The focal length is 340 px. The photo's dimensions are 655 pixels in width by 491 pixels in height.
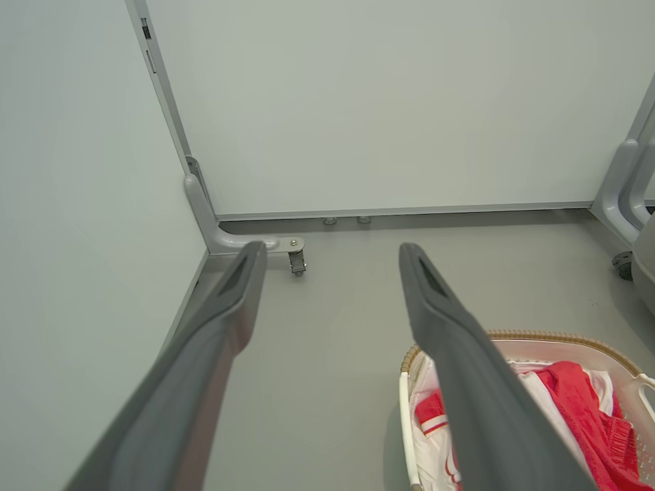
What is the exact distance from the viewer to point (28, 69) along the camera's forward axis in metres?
0.29

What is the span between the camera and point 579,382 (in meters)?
0.40

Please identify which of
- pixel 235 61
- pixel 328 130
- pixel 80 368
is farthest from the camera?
pixel 328 130

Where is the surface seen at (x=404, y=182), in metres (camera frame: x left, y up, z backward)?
(-0.180, 0.147, -0.766)

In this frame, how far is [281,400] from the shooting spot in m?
0.55

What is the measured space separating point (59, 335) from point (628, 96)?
1014mm

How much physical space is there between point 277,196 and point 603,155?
741 mm

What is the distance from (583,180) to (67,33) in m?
0.98

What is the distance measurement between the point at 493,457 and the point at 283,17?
26.32 inches

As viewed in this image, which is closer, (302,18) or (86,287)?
(86,287)

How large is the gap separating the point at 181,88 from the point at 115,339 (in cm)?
47.8

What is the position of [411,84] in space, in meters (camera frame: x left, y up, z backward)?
(-0.162, 0.311, -0.630)

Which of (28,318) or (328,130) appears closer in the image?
(28,318)

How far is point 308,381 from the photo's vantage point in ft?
1.89

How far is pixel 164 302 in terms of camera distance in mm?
545

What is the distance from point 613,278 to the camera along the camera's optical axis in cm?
70.8

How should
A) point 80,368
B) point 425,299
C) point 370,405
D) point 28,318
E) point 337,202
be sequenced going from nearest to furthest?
point 425,299 → point 28,318 → point 80,368 → point 370,405 → point 337,202

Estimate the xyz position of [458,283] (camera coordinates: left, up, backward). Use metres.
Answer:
(-0.281, -0.080, -0.719)

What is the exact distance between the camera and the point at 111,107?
1.367ft

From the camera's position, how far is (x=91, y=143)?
1.250 ft

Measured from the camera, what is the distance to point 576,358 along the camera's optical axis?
0.45 meters

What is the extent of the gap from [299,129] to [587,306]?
681 mm
